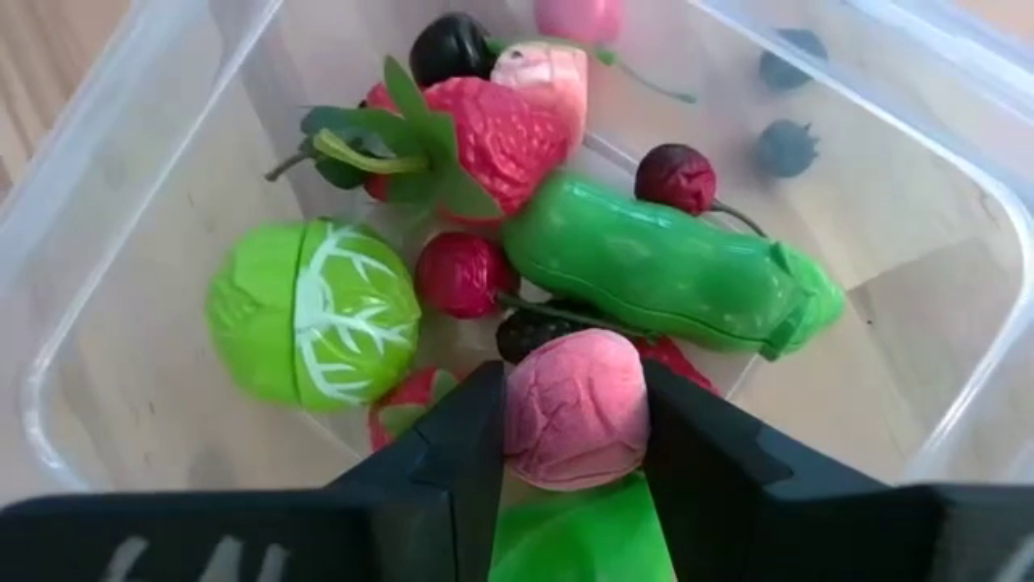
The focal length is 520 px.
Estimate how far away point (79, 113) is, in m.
0.169
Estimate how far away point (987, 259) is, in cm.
14.0
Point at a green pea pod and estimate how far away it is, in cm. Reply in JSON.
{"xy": [671, 265], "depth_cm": 11.3}
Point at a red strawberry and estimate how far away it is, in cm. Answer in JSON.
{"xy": [483, 138], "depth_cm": 10.9}
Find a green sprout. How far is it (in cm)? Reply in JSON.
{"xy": [312, 312], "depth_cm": 11.5}
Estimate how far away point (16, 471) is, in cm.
16.8
